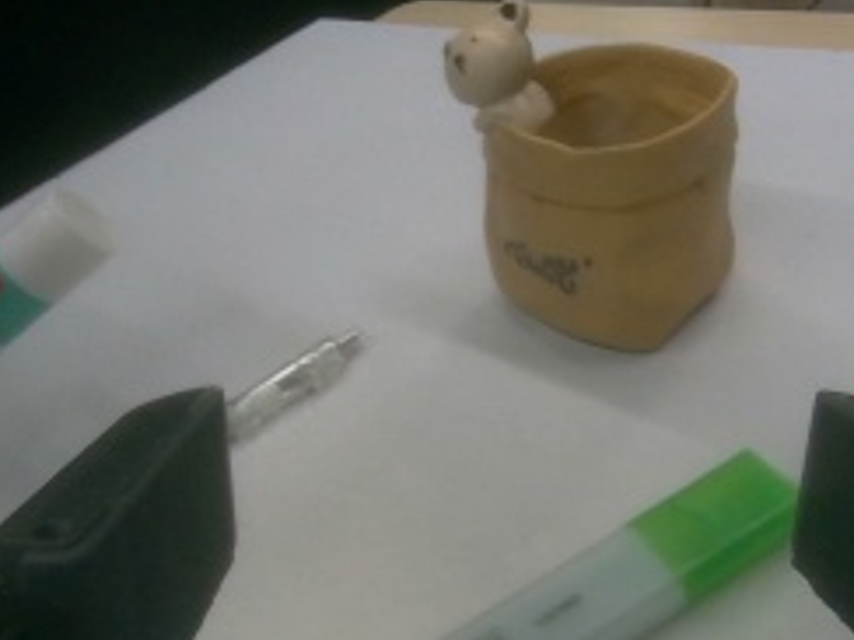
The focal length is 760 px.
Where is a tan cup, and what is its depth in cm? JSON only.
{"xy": [607, 183], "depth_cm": 21.0}
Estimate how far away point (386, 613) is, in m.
0.207
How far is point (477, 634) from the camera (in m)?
0.178
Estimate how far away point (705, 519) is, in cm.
18.6
